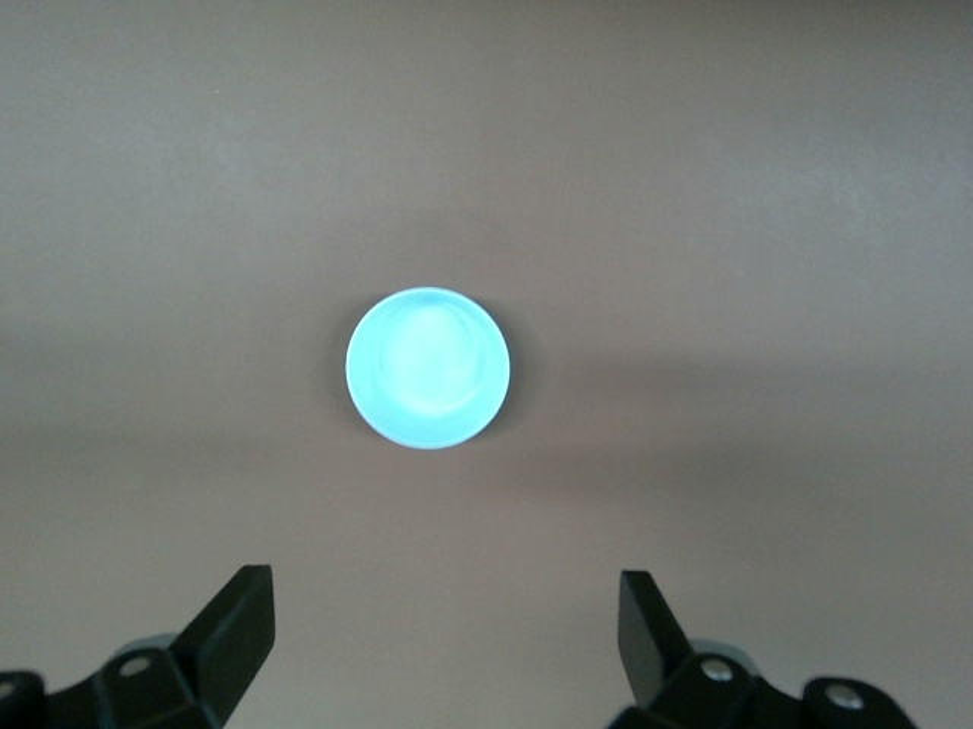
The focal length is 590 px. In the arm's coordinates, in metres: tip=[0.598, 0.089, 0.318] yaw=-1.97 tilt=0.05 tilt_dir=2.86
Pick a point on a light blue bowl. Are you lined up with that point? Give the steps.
Light blue bowl: at (427, 365)
Spot straight below the gripper: (470, 375)
Gap right in the picture ≈ -0.034 m
Gap up in the picture ≈ 0.009 m
Picture right, in the arm's axes = (cos(yaw), sin(yaw)) = (cos(-1.97), sin(-1.97)) = (-0.389, -0.921)
Picture up, in the arm's axes = (-sin(yaw), cos(yaw)) = (0.921, -0.389)
Move = gap right × picture right + gap up × picture up = -0.034 × (-0.389, -0.921) + 0.009 × (0.921, -0.389) = (0.022, 0.028) m
Goal = tip + move = (0.598, 0.089) + (0.022, 0.028) = (0.620, 0.117) m
Distance to move = √(0.022² + 0.028²) = 0.036 m
Lined up (within 0.02 m)? 0.036 ≥ 0.02, so no
